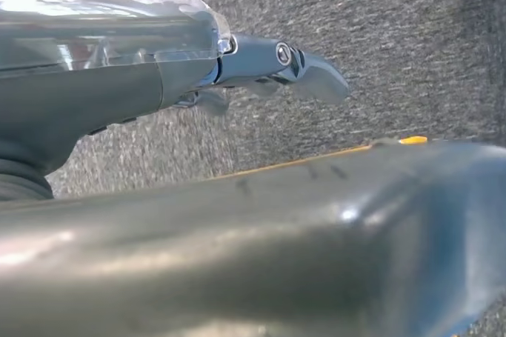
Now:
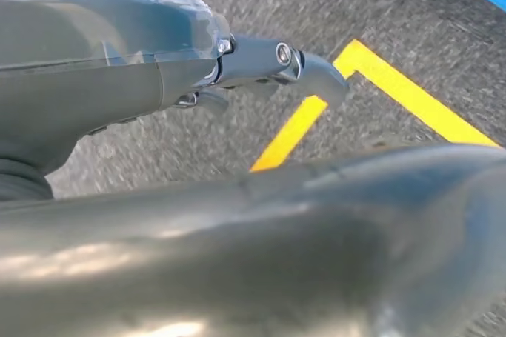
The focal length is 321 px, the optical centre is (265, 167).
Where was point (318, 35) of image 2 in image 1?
[250, 5]
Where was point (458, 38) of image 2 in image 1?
out of view
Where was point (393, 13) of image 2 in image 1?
out of view
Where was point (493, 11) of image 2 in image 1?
out of view
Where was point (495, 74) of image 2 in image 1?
out of view
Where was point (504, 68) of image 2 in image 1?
out of view
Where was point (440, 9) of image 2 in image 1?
out of view
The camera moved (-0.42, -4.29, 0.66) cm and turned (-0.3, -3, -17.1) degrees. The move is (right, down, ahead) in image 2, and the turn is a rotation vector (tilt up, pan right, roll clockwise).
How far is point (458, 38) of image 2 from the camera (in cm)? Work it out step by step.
In image 1: out of view, so can't triangulate
Depth by eye ≈ 39.4 cm
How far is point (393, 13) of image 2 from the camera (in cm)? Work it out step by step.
In image 1: out of view, so can't triangulate
Depth by eye ≈ 41.6 cm
